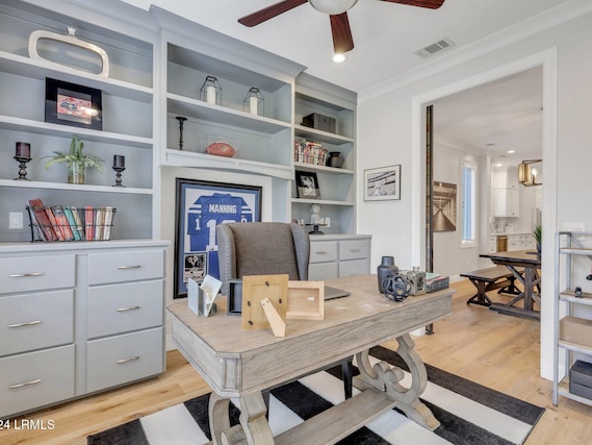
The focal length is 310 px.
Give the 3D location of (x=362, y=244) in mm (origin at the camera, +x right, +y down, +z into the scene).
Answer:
(802, 262, 3659)

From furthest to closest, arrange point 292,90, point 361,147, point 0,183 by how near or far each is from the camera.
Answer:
point 361,147 → point 292,90 → point 0,183

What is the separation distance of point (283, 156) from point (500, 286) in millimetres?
3853

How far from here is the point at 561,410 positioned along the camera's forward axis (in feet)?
6.21

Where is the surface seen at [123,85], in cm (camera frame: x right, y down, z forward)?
(-132, -105, 240)

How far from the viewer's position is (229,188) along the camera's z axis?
3.14 m

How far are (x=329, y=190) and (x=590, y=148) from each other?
2.55 meters

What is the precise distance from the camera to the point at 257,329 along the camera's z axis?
1.05 m

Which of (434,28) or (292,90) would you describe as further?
(292,90)

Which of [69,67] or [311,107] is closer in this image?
[69,67]

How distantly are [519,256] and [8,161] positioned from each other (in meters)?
5.42

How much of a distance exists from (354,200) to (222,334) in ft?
10.3

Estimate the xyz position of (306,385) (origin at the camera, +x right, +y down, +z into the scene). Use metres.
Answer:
(0.08, 1.16, 2.19)

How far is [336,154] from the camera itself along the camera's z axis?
12.6 feet

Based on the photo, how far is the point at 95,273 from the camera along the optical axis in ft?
6.76

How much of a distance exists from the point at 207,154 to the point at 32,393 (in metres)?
2.00

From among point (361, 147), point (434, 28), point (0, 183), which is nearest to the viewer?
point (0, 183)

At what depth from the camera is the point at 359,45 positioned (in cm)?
270

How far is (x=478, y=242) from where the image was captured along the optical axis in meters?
6.36

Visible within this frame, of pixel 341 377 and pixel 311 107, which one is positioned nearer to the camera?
pixel 341 377

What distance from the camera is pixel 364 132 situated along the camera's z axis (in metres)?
3.80

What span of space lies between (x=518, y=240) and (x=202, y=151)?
7.87 metres

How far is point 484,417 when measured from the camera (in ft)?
5.94
